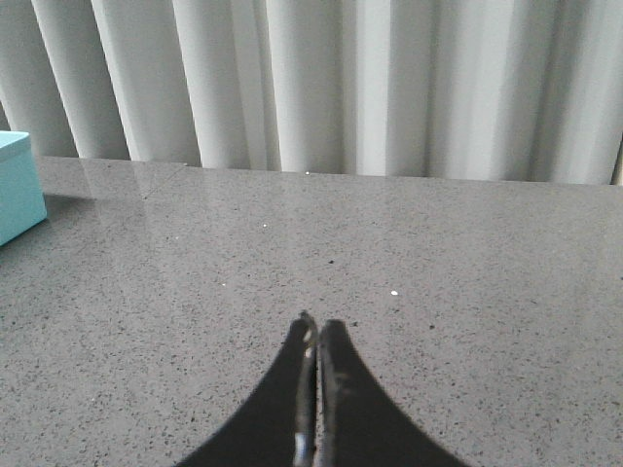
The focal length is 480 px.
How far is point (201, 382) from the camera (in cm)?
33.8
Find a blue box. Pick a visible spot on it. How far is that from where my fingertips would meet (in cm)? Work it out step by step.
Where the fingertips would meet: pixel (317, 352), depth ≈ 11.7 cm
Blue box: pixel (22, 206), depth ≈ 53.7 cm
Forward = object depth - fingertip depth = 53.7 - 11.7 = 42.0 cm
Right of the fingertips ≈ -32.7 cm
Down from the fingertips ≈ -5.0 cm
Straight-line distance = √(forward² + right² + down²) = √(42.0² + (-32.7)² + (-5.0)²) = 53.5 cm
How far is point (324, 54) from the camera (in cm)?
62.6
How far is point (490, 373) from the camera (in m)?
0.330
